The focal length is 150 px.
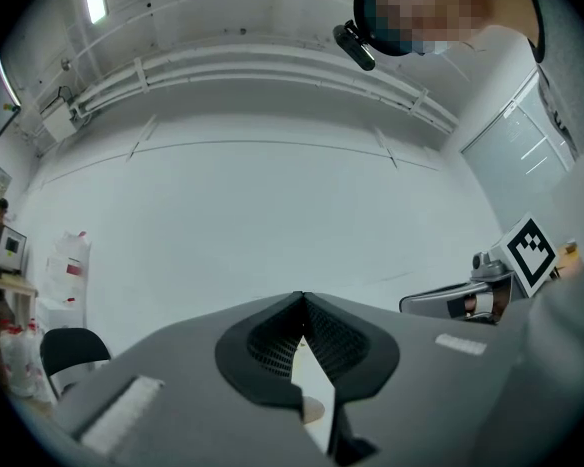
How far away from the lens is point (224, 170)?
0.883m

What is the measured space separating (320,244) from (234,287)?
493 mm

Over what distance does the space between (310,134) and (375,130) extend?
0.869m

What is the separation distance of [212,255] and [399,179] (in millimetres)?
1520

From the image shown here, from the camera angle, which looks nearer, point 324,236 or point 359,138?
point 324,236

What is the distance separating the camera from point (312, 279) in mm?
753

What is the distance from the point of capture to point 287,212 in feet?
2.793

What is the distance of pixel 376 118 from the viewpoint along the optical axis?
4.735 feet

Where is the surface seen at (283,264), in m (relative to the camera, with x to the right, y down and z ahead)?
(-0.043, 0.157, 0.758)

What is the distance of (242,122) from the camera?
107.2 cm

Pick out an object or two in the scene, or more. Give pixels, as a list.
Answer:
- case (311, 411)

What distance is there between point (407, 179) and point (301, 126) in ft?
3.575

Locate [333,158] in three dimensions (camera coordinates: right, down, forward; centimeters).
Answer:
(31.5, -57.5, 104.6)

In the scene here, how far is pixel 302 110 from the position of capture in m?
1.243

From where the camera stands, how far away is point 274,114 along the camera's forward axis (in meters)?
1.160

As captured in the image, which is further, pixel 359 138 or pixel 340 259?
pixel 359 138

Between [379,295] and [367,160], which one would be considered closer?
[379,295]

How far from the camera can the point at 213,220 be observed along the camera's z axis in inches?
30.50
